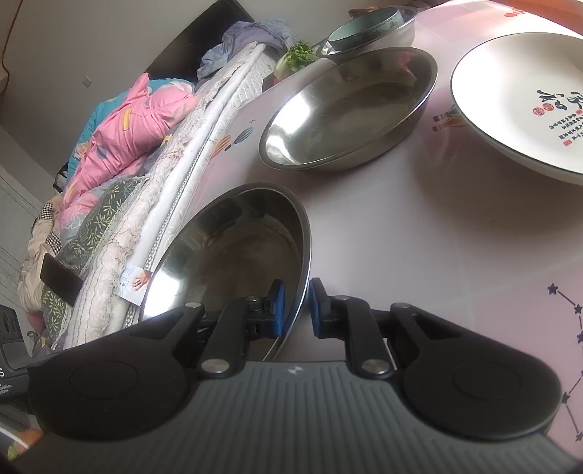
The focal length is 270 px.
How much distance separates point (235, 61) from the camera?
41.25 inches

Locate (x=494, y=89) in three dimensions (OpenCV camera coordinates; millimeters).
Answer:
(157, -106, 152)

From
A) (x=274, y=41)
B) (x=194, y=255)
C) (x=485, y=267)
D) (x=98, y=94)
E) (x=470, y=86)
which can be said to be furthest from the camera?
(x=98, y=94)

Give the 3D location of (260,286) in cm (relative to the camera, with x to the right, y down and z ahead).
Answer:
(-2.4, 4.4, 18.7)

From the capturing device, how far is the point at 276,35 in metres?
1.280

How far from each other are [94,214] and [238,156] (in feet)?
1.215

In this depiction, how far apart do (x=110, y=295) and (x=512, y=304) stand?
1.499 feet

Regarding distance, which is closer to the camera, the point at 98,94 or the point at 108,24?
the point at 108,24

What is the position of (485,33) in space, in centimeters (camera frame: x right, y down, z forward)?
(24.3, -24.1, 21.7)

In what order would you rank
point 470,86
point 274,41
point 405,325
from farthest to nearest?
point 274,41, point 470,86, point 405,325

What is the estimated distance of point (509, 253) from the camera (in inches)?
4.34

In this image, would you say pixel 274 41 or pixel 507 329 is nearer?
pixel 507 329

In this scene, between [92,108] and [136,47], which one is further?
[92,108]

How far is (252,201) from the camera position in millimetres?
212

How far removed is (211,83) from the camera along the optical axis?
1.025 meters

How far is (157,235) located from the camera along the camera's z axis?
1.553 ft

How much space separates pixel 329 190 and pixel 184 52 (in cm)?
199.3

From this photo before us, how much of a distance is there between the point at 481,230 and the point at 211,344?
0.145 meters

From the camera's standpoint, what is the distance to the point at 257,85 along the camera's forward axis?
110.0 cm

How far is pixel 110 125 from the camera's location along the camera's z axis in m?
0.716

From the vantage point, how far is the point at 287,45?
4.223 feet

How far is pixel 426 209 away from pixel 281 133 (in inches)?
7.69

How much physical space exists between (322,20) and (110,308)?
75.12 inches
